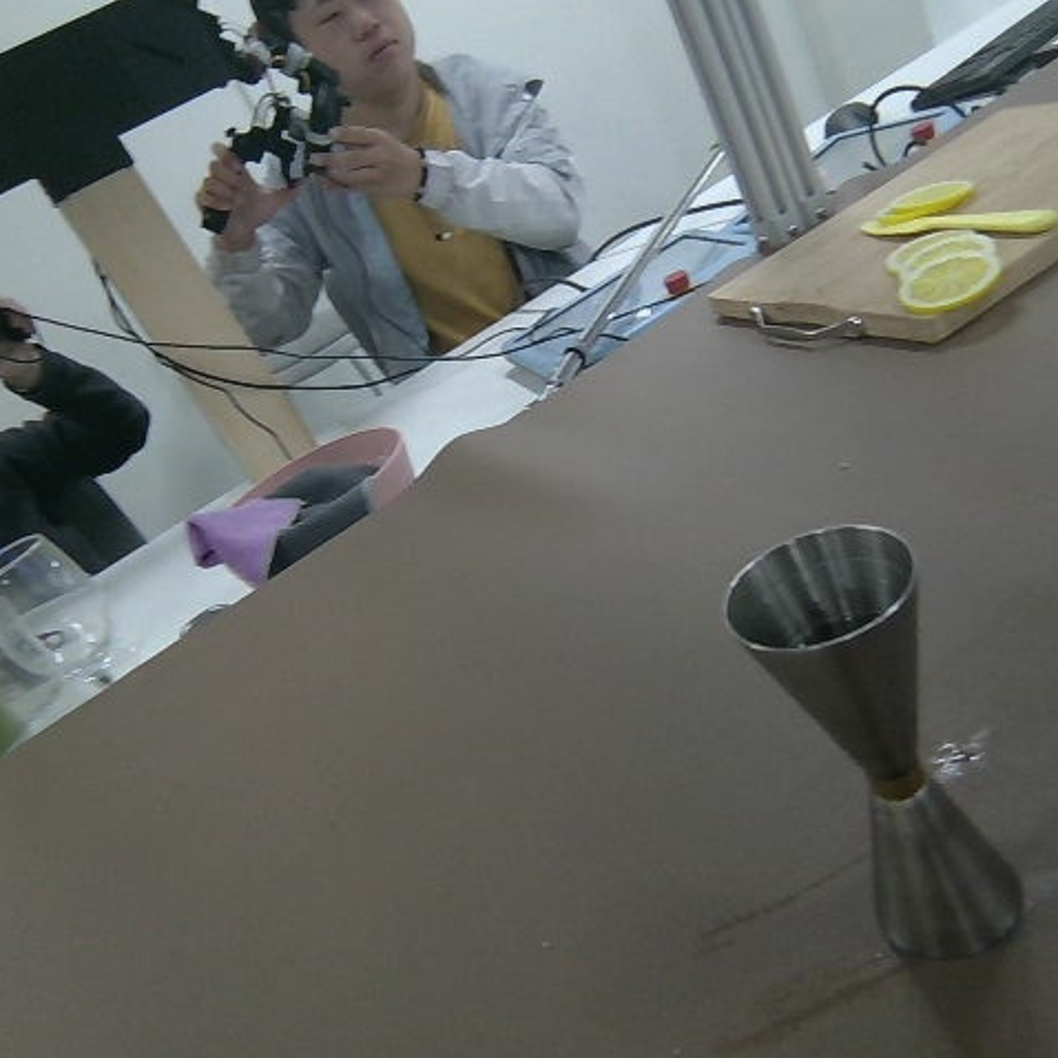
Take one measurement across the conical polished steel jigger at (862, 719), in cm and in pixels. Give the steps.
Actual size ≈ 12.2 cm
Edge pixels: (802, 535), (940, 956)
Size in the image = √((940 − 802)² + (956 − 535)²) = 443 px
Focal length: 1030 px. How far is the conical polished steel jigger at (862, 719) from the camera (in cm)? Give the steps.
Depth = focal length × actual size ÷ size in the image = 1030 × 12.2 ÷ 443 = 28.4 cm
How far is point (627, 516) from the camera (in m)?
0.578
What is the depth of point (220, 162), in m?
1.267
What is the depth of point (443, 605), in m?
0.585
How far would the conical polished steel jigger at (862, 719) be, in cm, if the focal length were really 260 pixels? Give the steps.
Depth = focal length × actual size ÷ size in the image = 260 × 12.2 ÷ 443 = 7.2 cm
